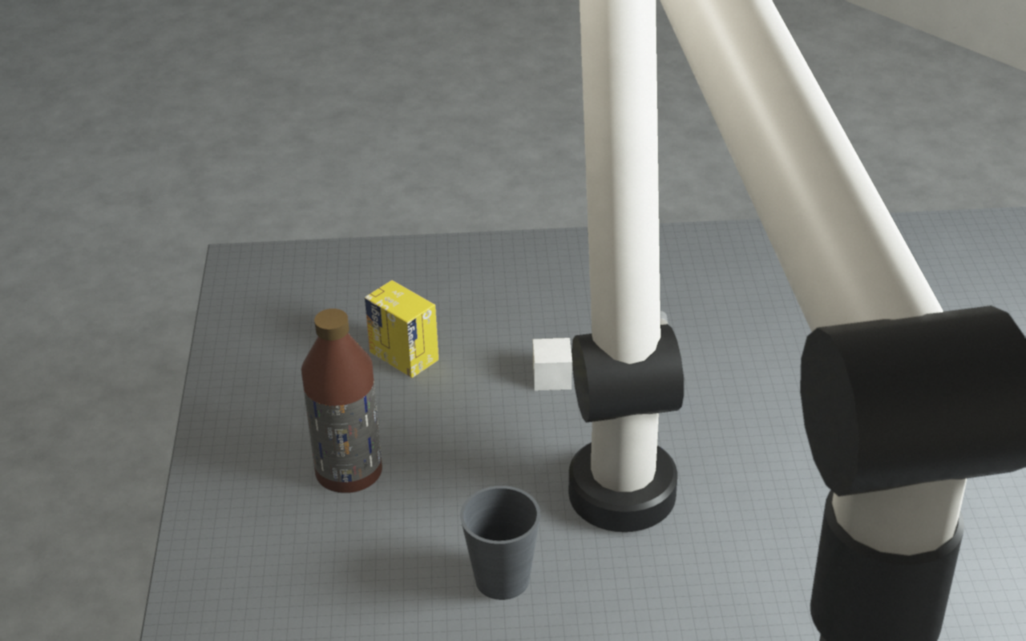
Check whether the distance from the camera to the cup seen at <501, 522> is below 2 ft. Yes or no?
no
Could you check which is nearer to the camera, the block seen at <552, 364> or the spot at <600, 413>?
The spot at <600, 413> is closest.
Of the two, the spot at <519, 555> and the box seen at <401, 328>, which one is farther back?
The box seen at <401, 328>, it's more distant.
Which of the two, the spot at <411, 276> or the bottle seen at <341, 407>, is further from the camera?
That's the spot at <411, 276>.
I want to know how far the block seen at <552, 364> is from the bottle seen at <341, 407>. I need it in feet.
Around 0.8 ft.
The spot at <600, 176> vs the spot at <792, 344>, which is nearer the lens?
That would be the spot at <600, 176>.
